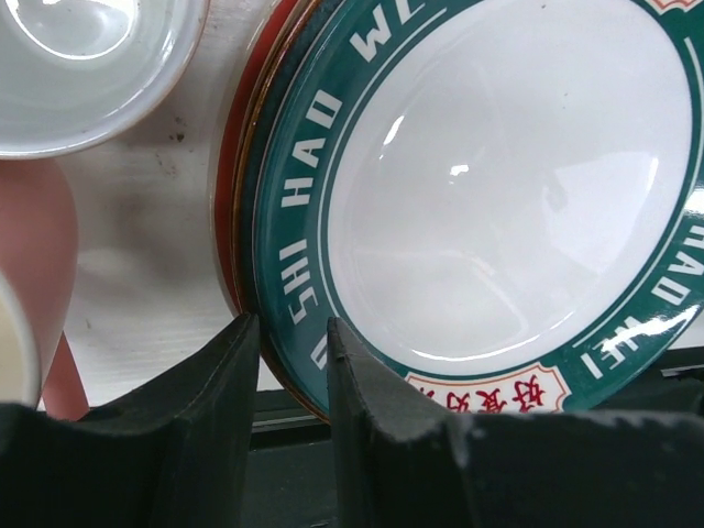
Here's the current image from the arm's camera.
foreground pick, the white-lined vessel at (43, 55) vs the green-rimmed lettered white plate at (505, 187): white-lined vessel
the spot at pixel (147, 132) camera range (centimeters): 16.5
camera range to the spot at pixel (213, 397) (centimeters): 8.0
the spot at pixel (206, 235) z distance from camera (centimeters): 18.7
